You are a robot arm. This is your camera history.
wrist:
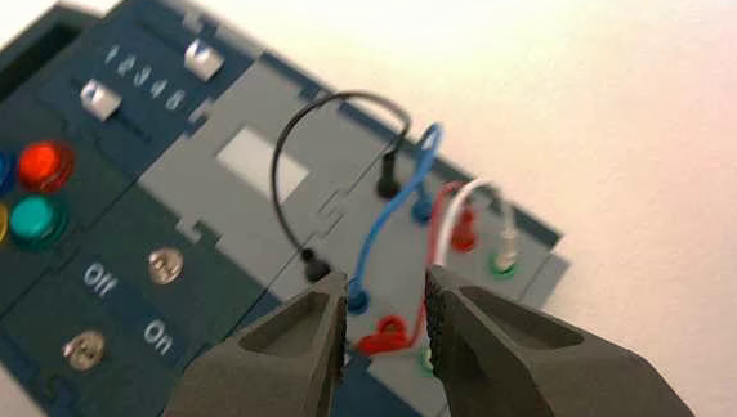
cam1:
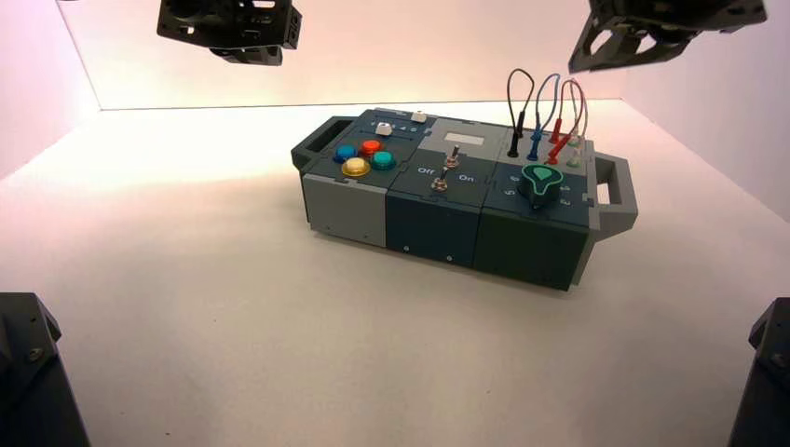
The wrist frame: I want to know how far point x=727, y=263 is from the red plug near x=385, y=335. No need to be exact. 23 cm
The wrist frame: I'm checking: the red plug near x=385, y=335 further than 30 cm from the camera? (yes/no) No
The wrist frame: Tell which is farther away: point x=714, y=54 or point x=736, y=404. Point x=714, y=54
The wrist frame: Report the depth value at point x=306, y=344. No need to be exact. 9 cm
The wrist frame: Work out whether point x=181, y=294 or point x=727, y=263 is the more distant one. Point x=727, y=263
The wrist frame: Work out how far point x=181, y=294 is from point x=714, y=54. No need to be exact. 40 cm
